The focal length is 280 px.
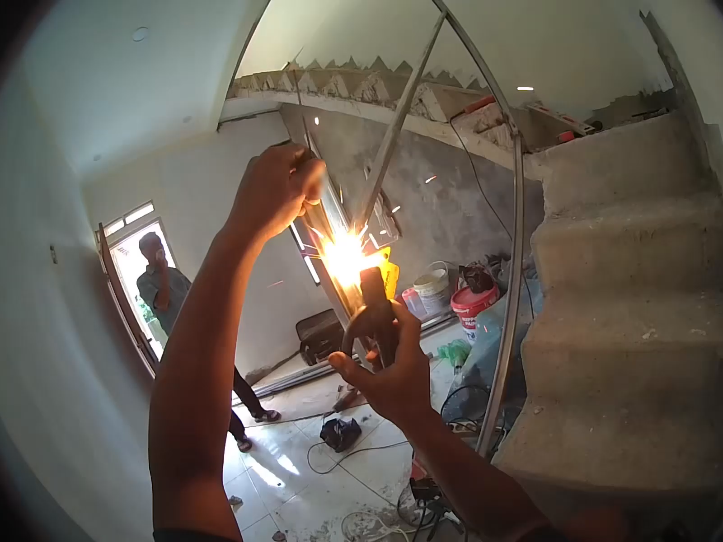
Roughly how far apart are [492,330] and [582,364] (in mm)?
656

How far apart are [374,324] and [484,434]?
1.611 feet

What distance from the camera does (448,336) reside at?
2008 mm

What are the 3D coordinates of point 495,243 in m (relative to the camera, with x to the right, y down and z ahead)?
(0.998, -0.212, 1.900)

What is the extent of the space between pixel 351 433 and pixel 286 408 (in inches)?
36.01

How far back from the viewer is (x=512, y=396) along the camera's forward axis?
1223mm

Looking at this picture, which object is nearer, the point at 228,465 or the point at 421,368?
the point at 421,368

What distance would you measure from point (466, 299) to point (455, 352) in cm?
37.4

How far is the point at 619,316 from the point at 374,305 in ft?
2.250

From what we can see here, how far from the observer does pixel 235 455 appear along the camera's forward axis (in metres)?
1.608

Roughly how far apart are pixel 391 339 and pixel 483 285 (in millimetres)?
1424

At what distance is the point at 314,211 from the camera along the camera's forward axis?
35.4cm

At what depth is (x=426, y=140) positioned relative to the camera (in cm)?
203.1

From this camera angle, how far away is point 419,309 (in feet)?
8.146

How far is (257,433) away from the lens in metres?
1.780

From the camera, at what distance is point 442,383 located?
4.999 ft

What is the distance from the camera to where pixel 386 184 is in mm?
2476

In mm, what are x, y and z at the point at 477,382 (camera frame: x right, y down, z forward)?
(545, 533, 1166)

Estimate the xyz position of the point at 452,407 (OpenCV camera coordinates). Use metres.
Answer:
(0.444, 0.687, 1.220)
